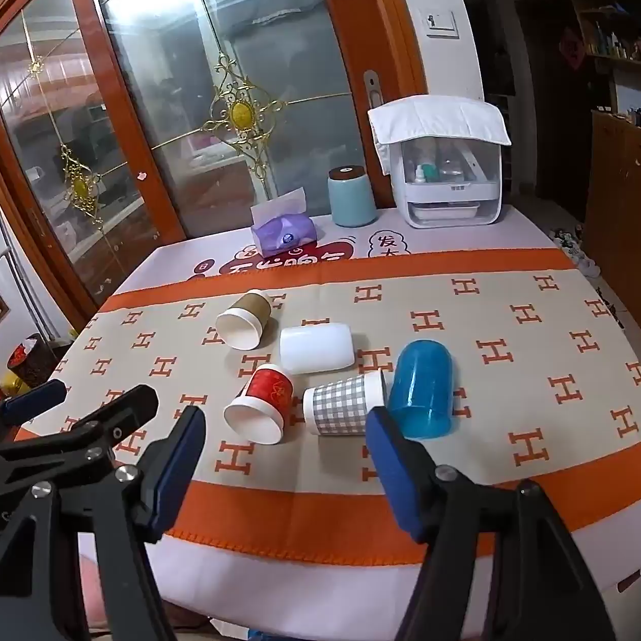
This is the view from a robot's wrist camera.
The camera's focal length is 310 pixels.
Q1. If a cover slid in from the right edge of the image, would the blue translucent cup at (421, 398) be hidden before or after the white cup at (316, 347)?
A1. Before.

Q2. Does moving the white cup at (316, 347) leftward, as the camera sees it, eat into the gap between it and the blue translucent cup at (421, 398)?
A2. No.

